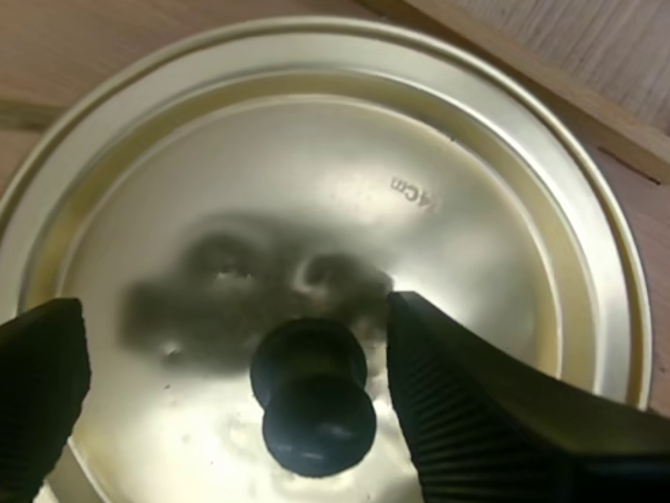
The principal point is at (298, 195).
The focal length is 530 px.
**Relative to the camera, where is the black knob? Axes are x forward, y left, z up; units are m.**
(0.108, -0.002, -0.037)

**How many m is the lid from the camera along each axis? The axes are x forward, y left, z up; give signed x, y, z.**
(0.125, 0.005, 0.005)

